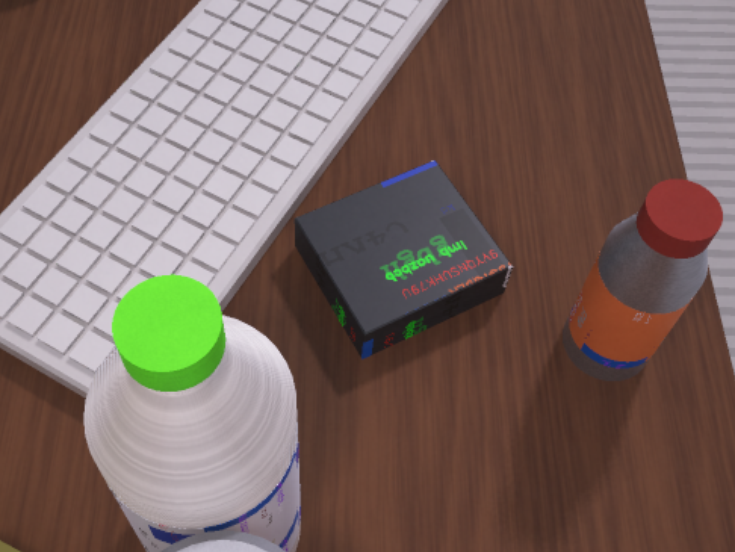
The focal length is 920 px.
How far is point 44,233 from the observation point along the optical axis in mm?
466

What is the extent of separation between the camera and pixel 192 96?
51.9cm

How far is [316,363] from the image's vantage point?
1.495 feet

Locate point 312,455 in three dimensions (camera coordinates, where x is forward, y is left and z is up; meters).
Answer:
(0.431, 0.026, -0.084)

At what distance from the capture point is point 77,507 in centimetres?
41.3

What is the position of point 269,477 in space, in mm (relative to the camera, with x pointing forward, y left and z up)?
(293, 31, -64)

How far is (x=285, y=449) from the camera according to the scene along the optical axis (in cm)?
29.3

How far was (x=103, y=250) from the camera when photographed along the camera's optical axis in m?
0.47

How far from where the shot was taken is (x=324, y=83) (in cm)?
53.2

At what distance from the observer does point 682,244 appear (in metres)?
0.37

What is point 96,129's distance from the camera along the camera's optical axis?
1.650ft
